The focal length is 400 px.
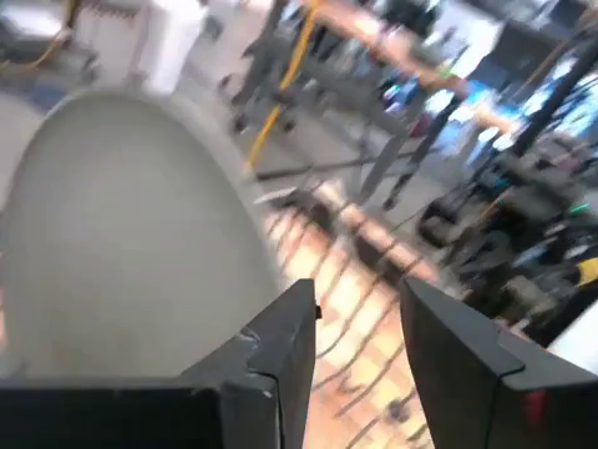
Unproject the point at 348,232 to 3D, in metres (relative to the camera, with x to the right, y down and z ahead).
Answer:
(0.093, 0.015, 0.755)

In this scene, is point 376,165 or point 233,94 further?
point 233,94

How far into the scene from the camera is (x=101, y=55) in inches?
110.68

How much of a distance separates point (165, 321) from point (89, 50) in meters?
3.065

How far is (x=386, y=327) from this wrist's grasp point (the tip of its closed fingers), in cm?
52.2

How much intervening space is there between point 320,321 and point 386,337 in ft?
0.350

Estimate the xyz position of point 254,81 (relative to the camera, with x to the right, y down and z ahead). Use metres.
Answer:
(-0.303, -0.991, 2.835)

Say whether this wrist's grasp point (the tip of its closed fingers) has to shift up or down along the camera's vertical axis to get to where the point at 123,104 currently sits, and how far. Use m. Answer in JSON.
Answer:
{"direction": "up", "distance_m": 0.081}

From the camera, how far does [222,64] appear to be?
388.6cm

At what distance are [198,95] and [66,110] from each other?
3089 mm

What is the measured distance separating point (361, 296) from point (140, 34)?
2.808 metres

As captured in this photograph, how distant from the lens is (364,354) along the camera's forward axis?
53.3 cm

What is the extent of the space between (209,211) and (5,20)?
2.843 m

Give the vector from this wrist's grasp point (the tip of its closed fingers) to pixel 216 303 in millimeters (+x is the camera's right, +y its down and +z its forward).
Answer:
(-57, 19, 91)

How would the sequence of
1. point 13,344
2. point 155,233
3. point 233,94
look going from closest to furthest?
1. point 155,233
2. point 13,344
3. point 233,94

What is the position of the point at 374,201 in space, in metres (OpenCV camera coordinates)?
(0.536, -0.162, 2.833)

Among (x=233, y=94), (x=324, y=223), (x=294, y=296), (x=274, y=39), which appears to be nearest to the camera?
(x=294, y=296)

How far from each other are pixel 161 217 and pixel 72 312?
10.0 centimetres

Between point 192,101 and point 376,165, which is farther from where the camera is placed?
point 192,101

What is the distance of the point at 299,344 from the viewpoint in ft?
0.239

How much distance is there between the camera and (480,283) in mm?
438

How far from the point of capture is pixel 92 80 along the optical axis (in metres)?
2.513

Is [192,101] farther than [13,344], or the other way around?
[192,101]

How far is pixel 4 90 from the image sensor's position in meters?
2.103

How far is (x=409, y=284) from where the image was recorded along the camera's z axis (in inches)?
3.87

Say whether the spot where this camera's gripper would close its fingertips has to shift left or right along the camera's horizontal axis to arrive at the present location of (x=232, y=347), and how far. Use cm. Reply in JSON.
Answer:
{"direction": "left", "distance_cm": 2.8}

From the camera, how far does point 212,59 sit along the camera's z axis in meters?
3.882
